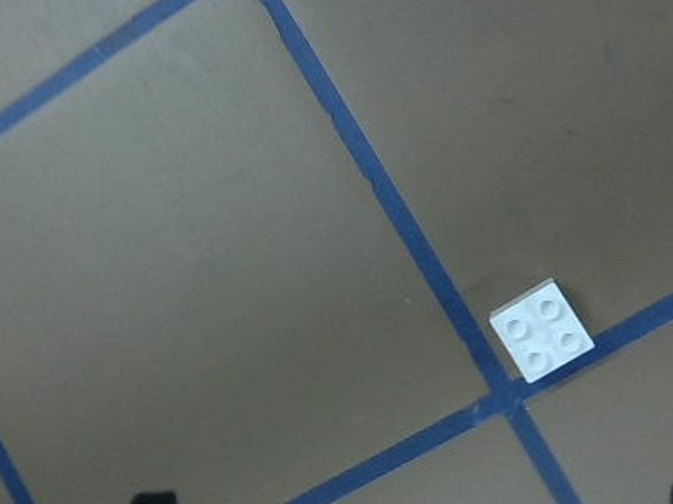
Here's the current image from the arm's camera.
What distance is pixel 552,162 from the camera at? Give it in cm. 35.3 cm
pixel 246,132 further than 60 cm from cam nope
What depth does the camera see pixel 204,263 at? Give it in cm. 39.3 cm
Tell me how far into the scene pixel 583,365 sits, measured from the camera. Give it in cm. 35.7 cm
